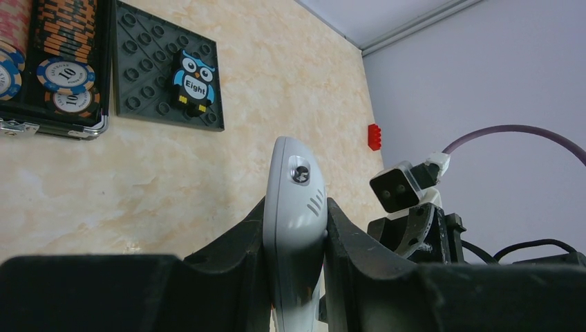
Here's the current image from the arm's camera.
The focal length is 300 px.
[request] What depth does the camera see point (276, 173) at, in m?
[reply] Roughly 0.101 m
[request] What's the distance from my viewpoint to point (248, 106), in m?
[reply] Roughly 0.453 m
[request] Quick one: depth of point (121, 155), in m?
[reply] Roughly 0.295 m
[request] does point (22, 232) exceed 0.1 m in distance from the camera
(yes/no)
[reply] Yes
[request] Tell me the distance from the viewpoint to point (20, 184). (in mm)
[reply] Roughly 232 mm
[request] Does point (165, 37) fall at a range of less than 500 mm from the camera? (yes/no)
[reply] Yes
